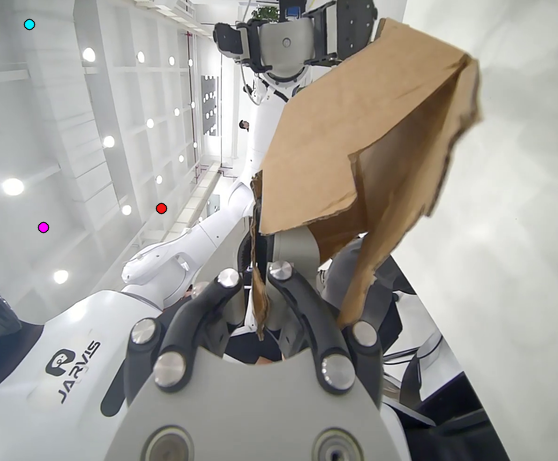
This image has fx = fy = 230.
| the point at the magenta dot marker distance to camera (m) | 3.25 |
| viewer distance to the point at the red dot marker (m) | 5.70 |
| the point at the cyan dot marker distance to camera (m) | 2.33 |
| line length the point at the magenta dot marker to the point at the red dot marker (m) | 2.61 |
